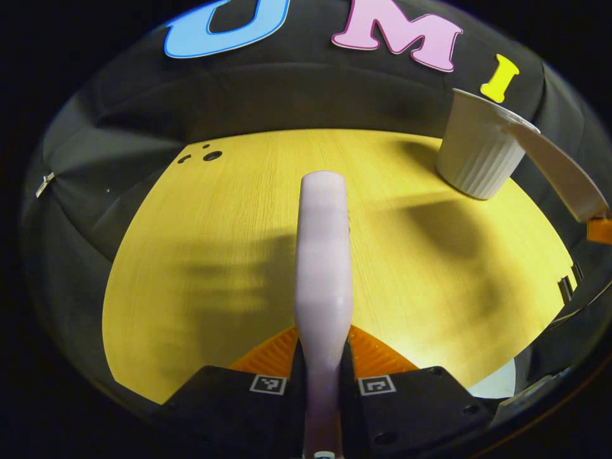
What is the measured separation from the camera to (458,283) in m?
0.213

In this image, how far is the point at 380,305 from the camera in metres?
0.208

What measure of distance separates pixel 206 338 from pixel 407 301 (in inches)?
9.51

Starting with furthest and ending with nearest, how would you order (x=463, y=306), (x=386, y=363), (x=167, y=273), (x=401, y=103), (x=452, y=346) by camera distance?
(x=401, y=103)
(x=167, y=273)
(x=463, y=306)
(x=452, y=346)
(x=386, y=363)

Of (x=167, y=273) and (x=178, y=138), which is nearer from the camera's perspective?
(x=167, y=273)

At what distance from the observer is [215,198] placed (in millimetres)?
350

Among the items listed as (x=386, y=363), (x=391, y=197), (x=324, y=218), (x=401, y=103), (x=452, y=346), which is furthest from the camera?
(x=401, y=103)

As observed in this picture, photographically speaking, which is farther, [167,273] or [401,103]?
[401,103]

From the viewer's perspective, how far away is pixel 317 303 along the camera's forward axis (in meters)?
0.098

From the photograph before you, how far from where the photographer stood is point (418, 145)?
1.683 ft

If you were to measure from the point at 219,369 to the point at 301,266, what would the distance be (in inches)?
3.02

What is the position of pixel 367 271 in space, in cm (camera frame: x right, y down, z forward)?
(7.6, 5.9, 24.2)

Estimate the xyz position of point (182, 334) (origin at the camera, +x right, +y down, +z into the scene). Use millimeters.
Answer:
(-155, 142, 184)

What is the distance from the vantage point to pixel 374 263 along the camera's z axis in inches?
9.78

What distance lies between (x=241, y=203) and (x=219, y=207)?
0.042m

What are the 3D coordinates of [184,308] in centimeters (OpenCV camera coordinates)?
(-15.7, 11.2, 20.8)

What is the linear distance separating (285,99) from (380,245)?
500mm

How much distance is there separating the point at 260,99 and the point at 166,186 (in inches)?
13.94

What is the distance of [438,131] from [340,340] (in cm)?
78.3

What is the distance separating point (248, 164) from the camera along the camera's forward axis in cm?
43.2

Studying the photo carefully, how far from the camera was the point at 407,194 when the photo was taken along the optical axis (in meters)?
0.346

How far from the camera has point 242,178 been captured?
39.1 centimetres

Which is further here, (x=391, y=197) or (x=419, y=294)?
(x=391, y=197)
